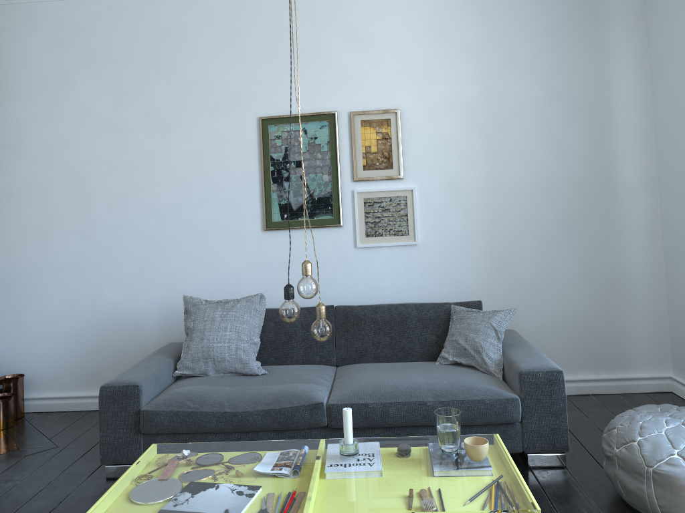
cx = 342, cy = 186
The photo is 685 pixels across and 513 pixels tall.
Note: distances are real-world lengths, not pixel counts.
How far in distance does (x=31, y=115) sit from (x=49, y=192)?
23.2 inches

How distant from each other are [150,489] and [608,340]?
351 inches

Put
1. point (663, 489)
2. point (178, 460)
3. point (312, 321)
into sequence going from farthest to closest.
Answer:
point (178, 460), point (312, 321), point (663, 489)

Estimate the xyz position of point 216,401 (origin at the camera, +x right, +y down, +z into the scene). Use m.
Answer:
(-0.65, 1.12, 3.05)

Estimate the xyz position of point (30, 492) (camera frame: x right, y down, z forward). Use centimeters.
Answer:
(-155, 152, 292)

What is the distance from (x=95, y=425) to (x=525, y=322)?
2953 millimetres

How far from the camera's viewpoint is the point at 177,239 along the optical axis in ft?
13.8

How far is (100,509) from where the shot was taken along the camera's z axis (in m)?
9.49

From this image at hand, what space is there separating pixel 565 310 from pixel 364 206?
155cm

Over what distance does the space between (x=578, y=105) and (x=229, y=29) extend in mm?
2543

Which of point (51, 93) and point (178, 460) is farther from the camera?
point (178, 460)

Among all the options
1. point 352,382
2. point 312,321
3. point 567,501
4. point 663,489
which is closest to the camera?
point 663,489

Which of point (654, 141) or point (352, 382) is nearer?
point (352, 382)

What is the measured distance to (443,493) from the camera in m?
10.6

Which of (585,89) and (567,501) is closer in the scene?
(567,501)

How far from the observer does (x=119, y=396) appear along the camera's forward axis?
9.92 feet

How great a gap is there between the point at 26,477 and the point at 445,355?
2.37 m

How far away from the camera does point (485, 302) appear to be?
4082 mm

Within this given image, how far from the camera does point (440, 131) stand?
415 centimetres

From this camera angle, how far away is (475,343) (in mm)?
3371

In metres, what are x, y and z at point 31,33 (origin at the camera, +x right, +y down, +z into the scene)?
(-2.29, -1.13, 4.35)

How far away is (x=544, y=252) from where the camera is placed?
4075 mm

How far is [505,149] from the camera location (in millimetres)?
4122
